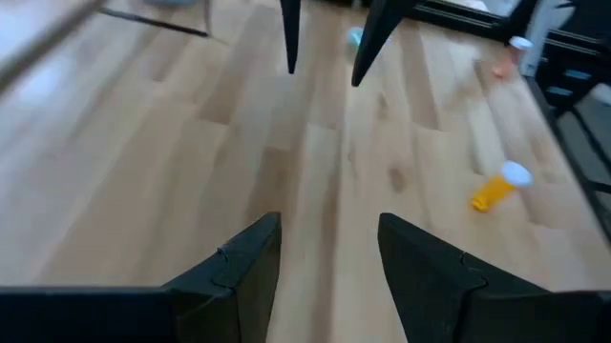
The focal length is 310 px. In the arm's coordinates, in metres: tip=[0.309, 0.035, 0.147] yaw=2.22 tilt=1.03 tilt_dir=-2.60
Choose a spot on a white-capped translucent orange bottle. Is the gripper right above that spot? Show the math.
White-capped translucent orange bottle: at (514, 179)
Going straight down, the gripper lands at: (283, 328)
Gap right in the image ~ 0.211 m
Gap up in the image ~ 0.126 m
Image right, in the arm's axes = (cos(yaw), sin(yaw)) = (cos(2.22), sin(2.22)) = (-0.605, 0.797)
Image up, in the arm's axes = (-sin(yaw), cos(yaw)) = (-0.797, -0.605)
Move = gap right * image right + gap up * image up = 0.211 * (-0.605, 0.797) + 0.126 * (-0.797, -0.605) = (-0.228, 0.092) m
New position = tip + move = (0.309, 0.035) + (-0.228, 0.092) = (0.081, 0.127) m
Length of the move = sqrt((-0.228)**2 + 0.092**2) = 0.246 m
Lined up (within 0.02 m)? 0.246 >= 0.02, so no
